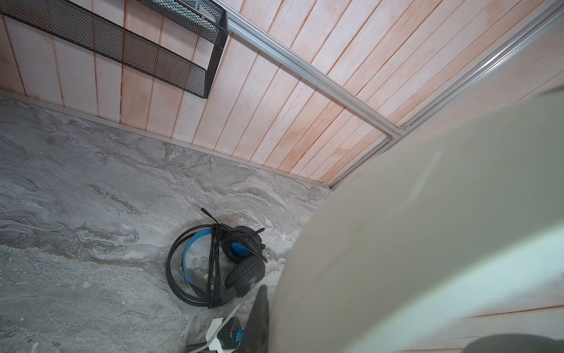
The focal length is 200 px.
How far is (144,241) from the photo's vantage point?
44.7 centimetres

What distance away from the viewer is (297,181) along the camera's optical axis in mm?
881

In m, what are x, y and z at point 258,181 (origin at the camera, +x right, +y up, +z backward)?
(-0.068, 0.001, -0.744)

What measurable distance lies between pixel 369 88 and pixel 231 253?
0.638m

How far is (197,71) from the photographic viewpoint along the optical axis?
452mm

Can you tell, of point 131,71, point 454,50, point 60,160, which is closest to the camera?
point 60,160

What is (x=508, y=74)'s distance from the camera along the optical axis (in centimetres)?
59.2

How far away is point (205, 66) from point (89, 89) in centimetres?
29.6

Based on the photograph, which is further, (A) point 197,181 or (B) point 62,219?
(A) point 197,181

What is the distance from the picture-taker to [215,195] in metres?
0.610

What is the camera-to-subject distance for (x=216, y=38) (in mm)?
351

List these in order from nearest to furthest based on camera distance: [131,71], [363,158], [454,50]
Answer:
[131,71]
[454,50]
[363,158]

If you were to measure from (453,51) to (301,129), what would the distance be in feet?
1.630

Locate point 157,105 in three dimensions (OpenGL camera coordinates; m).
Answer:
(-0.341, 0.205, -0.568)

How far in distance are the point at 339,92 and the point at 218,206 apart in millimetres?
483

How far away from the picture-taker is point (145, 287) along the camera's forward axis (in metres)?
0.407

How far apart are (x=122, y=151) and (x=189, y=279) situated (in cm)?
36.7

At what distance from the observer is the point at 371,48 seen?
556 mm

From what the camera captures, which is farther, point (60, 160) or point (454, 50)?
point (454, 50)

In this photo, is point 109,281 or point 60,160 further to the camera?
point 60,160

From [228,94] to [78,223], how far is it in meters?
0.451

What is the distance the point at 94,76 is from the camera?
483mm

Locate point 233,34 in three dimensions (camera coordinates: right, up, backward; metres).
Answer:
(-0.101, 0.329, -0.475)
